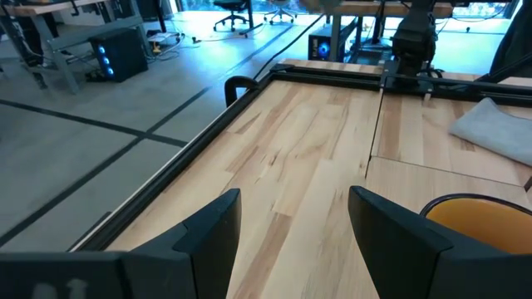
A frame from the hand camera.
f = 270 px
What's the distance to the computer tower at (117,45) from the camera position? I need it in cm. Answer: About 278.9 cm from the camera.
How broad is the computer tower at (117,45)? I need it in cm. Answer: roughly 48.2 cm
